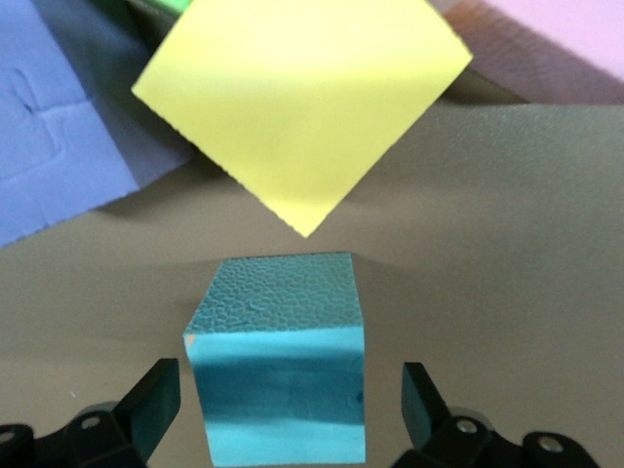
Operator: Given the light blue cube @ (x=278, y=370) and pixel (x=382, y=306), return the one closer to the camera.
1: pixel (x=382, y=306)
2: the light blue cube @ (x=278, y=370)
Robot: 2
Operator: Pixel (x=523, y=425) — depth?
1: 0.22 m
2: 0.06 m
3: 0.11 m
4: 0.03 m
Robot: 1
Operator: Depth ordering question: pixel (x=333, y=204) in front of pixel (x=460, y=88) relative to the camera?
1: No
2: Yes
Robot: 2
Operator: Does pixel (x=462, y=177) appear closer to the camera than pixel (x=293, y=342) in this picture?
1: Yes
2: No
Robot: 2
